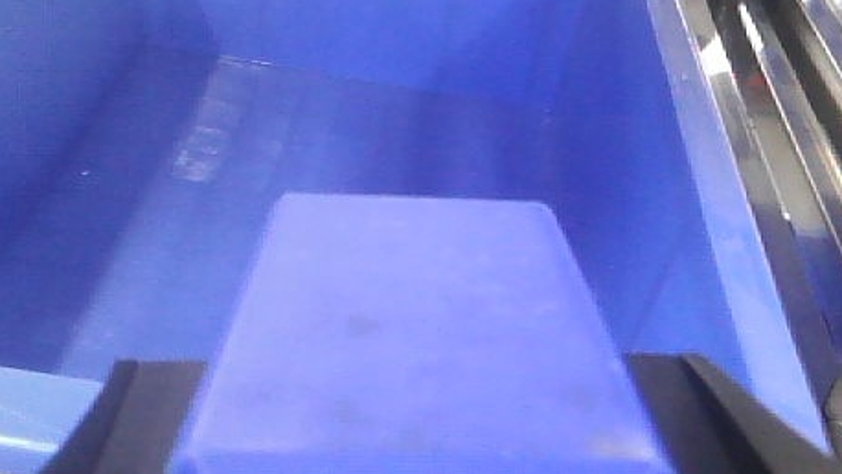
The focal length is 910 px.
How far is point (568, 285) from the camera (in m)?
0.095
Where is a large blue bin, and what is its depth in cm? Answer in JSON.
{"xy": [193, 19], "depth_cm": 66.3}
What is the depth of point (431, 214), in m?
0.111
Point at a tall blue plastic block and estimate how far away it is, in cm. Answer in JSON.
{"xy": [418, 454], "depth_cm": 6.9}
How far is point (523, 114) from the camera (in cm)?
67.1
